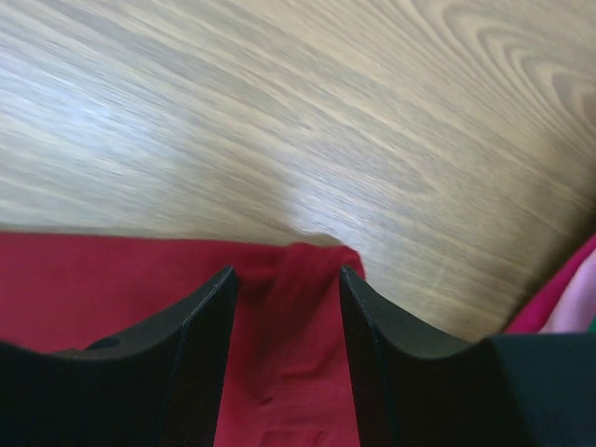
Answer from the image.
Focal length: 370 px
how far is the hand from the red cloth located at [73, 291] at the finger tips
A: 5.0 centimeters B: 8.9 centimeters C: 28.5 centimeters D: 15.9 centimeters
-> B
